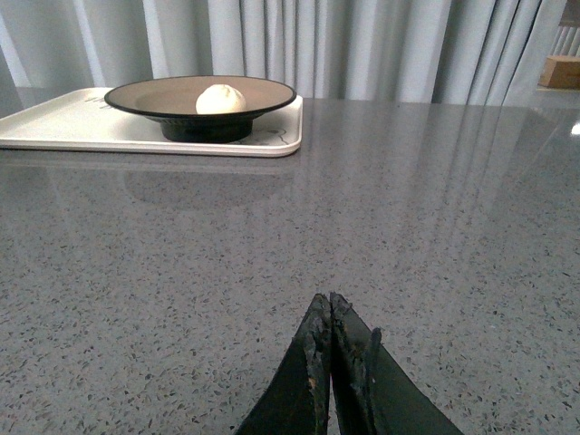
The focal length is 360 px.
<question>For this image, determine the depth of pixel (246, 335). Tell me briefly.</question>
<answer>Estimated at 18.8 centimeters.</answer>
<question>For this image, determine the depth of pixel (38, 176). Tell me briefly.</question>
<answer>Estimated at 35.5 centimeters.</answer>
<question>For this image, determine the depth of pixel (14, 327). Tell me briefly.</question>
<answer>Estimated at 18.9 centimeters.</answer>
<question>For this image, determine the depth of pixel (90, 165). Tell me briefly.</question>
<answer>Estimated at 37.9 centimeters.</answer>
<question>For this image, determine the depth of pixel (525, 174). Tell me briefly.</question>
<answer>Estimated at 37.9 centimeters.</answer>
